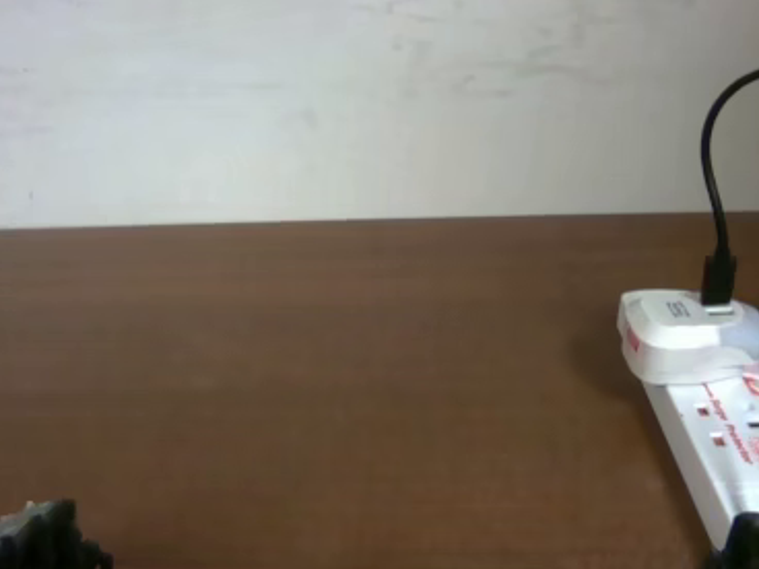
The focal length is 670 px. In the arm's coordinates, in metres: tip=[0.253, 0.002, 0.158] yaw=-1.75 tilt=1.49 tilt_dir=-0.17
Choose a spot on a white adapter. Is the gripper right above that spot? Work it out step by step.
White adapter: at (735, 429)
Spot straight below the gripper: below the picture
Offset right in the picture ≈ 0.154 m
Offset up in the picture ≈ 0.188 m
Picture right, in the arm's axes = (cos(yaw), sin(yaw)) = (cos(-1.75), sin(-1.75)) = (-0.178, -0.984)
Picture up, in the arm's axes = (-sin(yaw), cos(yaw)) = (0.984, -0.178)
Move = offset right · picture right + offset up · picture up = 0.154 · (-0.178, -0.984) + 0.188 · (0.984, -0.178) = (0.158, -0.185) m
Goal = tip + move = (0.253, 0.002) + (0.158, -0.185) = (0.411, -0.183) m
Distance to move = √(0.158² + (-0.185)²) = 0.243 m
Lined up (within 0.02 m)? 0.243 ≥ 0.02, so no
